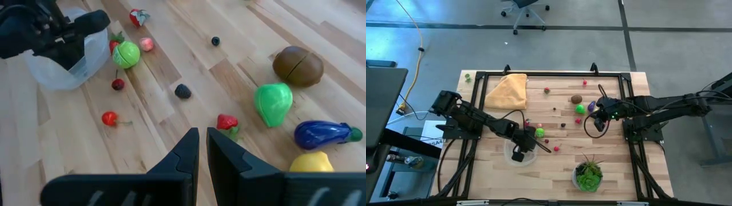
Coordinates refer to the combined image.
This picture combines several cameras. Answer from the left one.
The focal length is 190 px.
Question: What distance lies between the dark berry at (182,91) and the tips of the gripper? I need it in meters.
Answer: 0.203

Question: Do I correct left or right to get aligned with the small strawberry at (227,122)?
Answer: right

Question: From the tips of the fingers, how far is it to the purple eggplant at (323,133)? I need it in meters.
Answer: 0.201

Question: Say whether the arm needs to shift left or right to align with the brown cut fruit at (298,66).
Answer: right

Question: How far forward until the jaws are level with the small strawberry at (227,122)? I need it in meters.
Answer: 0.141

